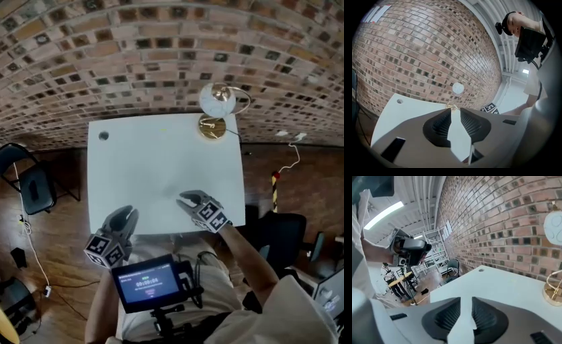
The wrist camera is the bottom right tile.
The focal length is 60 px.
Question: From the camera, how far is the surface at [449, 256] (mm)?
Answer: 2535 mm

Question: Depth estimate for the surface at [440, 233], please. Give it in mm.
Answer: 2589 mm

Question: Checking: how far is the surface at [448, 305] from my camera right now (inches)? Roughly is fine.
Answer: 3 in

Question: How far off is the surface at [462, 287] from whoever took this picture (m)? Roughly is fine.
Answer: 0.44 m

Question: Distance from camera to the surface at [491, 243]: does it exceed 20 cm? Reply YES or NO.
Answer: YES

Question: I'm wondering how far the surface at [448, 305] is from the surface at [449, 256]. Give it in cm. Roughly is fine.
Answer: 248 cm

